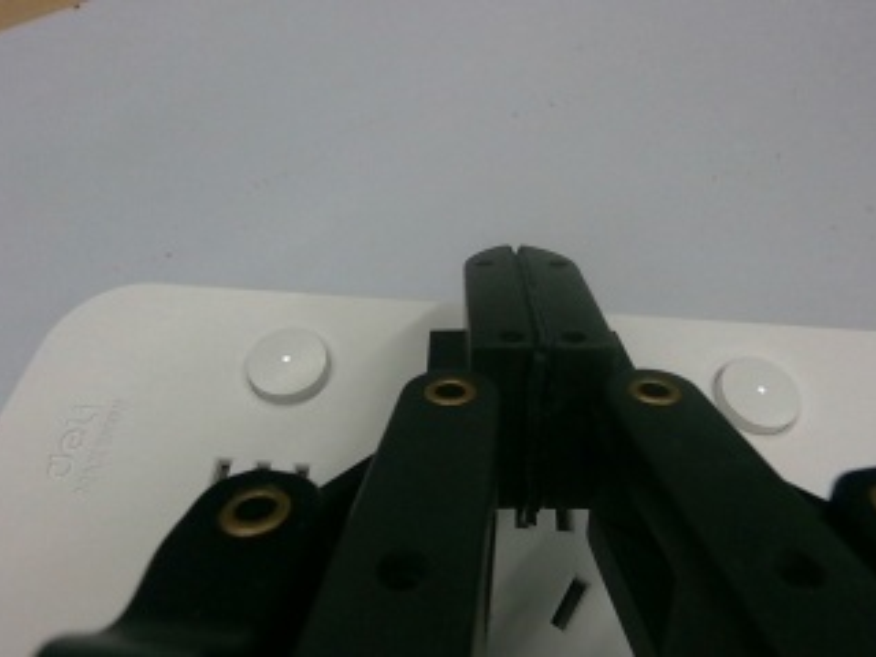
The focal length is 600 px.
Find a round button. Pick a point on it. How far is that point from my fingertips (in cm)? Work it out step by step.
Where the fingertips would meet: pixel (500, 303), depth ≈ 10.8 cm
Round button: pixel (286, 365), depth ≈ 10.6 cm
Ahead = object depth − fingertip depth = 10.6 − 10.8 = -0.2 cm
Right of the fingertips ≈ -3.8 cm
Down from the fingertips ≈ 1.1 cm
Straight-line distance = √(ahead² + right² + down²) = √((-0.2)² + (-3.8)² + 1.1²) = 4.0 cm
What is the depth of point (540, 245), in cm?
17.2
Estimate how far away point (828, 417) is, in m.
0.107
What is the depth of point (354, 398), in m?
0.106
